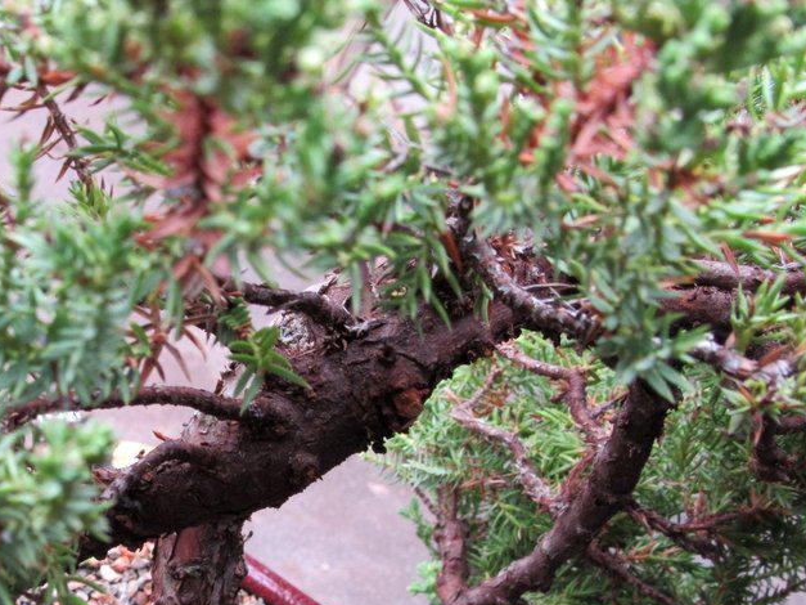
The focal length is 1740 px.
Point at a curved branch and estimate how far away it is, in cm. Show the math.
Position in the image: (314, 424)
Opposite edges: (80, 550), (507, 309)
Apparent size = sqrt((507 - 80)^2 + (550 - 309)^2) = 490 px
True size ≈ 12.6 cm
Distance = focal length * true size / apparent size = 1740 * 12.6 / 490 = 44.7 cm
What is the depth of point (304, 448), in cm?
44.8
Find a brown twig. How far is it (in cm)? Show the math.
Position in the image: (145, 398)
Opposite edges: (8, 412), (269, 408)
Apparent size = sqrt((269 - 8)^2 + (412 - 408)^2) = 261 px
True size ≈ 6.0 cm
Distance = focal length * true size / apparent size = 1740 * 6.0 / 261 = 40.0 cm
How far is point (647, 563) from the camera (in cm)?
57.6
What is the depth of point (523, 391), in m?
0.608
